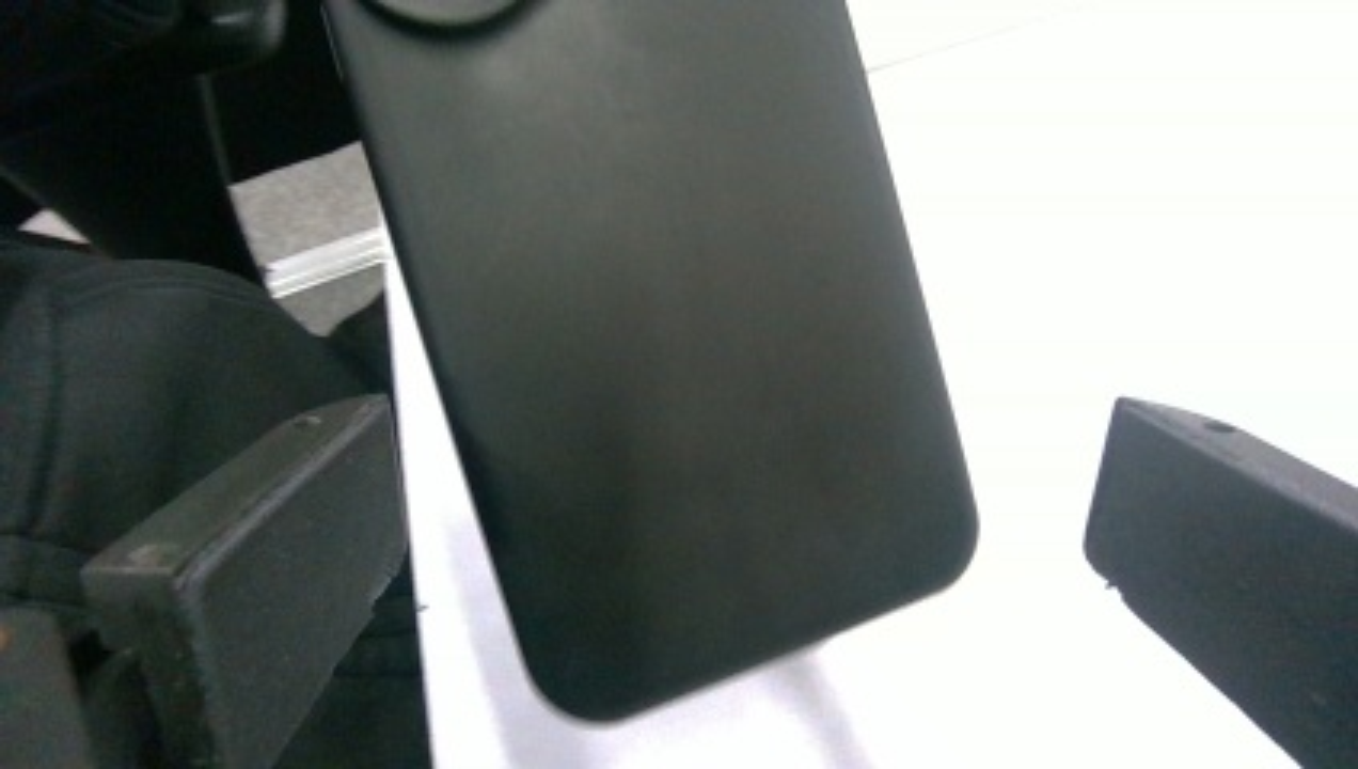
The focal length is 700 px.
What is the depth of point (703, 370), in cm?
9.0
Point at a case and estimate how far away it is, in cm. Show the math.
Location: (658, 322)
Edge pixels: (438, 369), (904, 239)
Size in the image = sqrt((904 - 438)^2 + (369 - 239)^2) = 484 px
Real size ≈ 6.3 cm
Distance = focal length * real size / size in the image = 700 * 6.3 / 484 = 9.1 cm
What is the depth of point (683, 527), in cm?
8.9
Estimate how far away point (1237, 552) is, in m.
0.081
